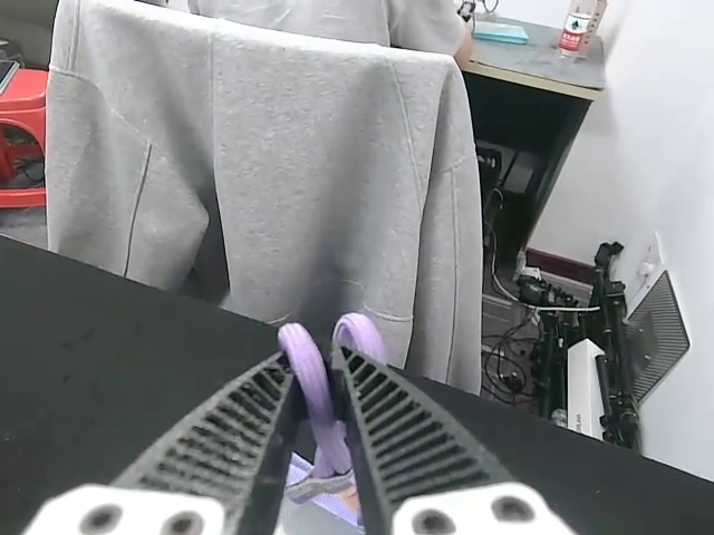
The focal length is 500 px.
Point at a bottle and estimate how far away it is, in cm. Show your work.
Position in the image: (584, 19)
Edge pixels: (565, 21), (595, 30)
Size in the image = sqrt((595 - 565)^2 + (30 - 21)^2) = 31 px
Actual size: about 8.7 cm
Distance from the camera = focal length * actual size / size in the image = 500 * 8.7 / 31 = 140.3 cm
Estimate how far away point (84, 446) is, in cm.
41.2
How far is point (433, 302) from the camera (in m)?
0.647
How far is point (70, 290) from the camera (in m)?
0.531
